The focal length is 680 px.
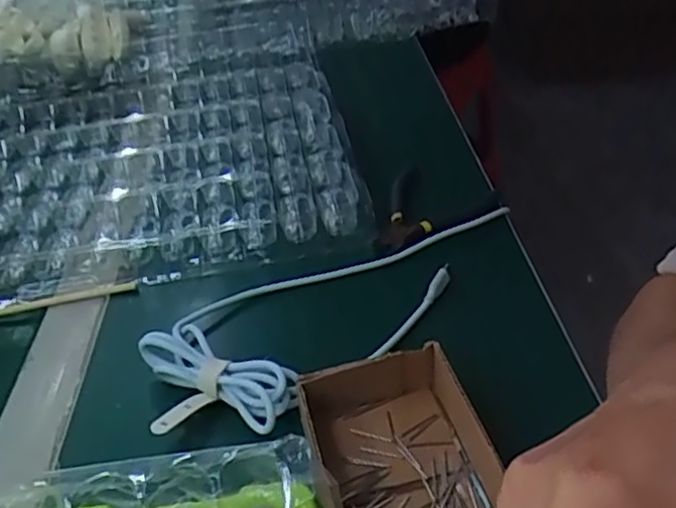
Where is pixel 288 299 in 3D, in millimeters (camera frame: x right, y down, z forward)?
(-34, 32, 468)

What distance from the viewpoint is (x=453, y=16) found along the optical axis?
0.799 m

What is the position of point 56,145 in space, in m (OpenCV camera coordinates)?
(-0.279, -0.107, 0.673)

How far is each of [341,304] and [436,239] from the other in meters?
0.088

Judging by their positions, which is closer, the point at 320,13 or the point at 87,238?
the point at 87,238

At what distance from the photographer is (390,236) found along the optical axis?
1.662 ft

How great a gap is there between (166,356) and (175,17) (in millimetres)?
669

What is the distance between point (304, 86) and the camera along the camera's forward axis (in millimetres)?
747

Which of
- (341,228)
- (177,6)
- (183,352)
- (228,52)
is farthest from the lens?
(177,6)

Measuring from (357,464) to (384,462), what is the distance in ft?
0.046

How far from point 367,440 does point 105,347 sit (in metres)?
0.184

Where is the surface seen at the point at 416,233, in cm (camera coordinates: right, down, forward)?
(5.9, -1.5, 50.8)

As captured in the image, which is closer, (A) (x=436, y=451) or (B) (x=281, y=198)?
(A) (x=436, y=451)

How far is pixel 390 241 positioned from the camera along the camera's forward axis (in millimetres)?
503

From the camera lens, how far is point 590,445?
0.595ft

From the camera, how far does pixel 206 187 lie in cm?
55.4

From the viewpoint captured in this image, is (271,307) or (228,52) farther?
(228,52)

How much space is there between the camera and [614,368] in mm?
323

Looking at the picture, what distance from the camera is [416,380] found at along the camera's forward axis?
1.237ft

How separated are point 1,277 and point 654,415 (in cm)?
44.6

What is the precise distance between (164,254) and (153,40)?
379mm

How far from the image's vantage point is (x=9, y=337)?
494mm

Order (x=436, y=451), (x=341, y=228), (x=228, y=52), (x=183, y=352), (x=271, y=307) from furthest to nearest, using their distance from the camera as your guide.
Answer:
(x=228, y=52) → (x=341, y=228) → (x=271, y=307) → (x=183, y=352) → (x=436, y=451)
